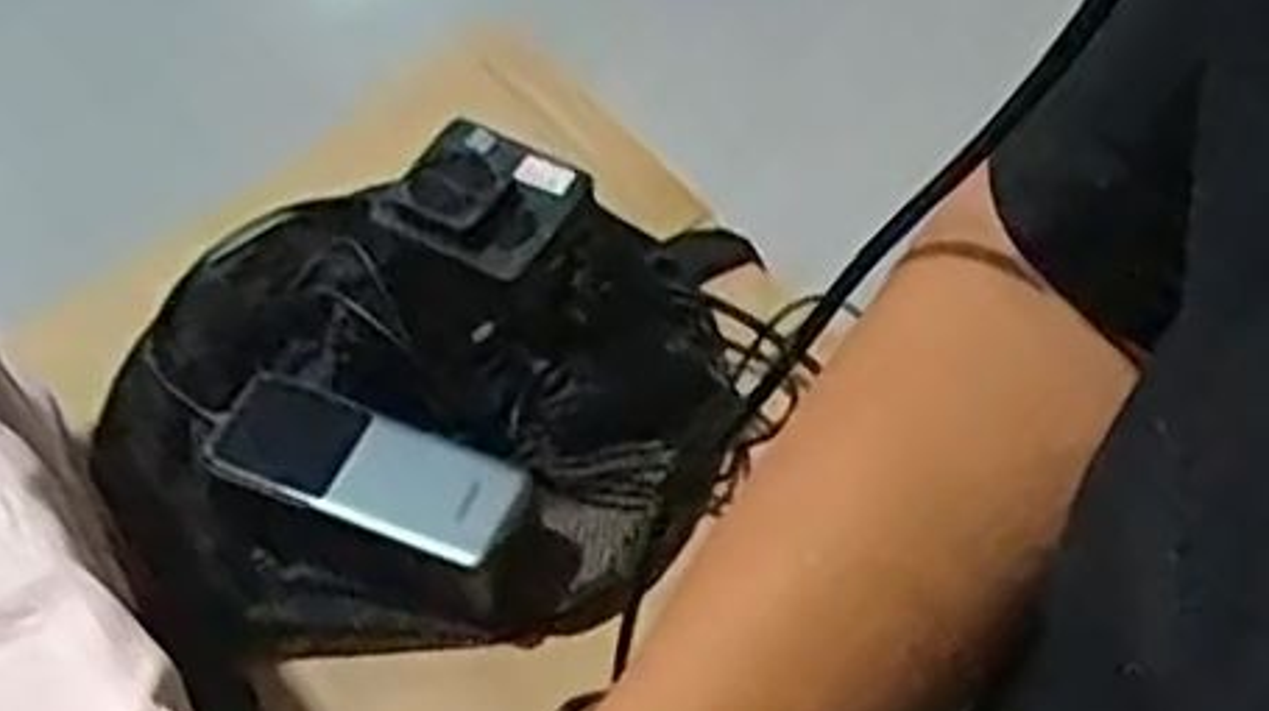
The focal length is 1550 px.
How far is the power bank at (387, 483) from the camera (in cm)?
64.1
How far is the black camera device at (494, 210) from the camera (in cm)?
70.2
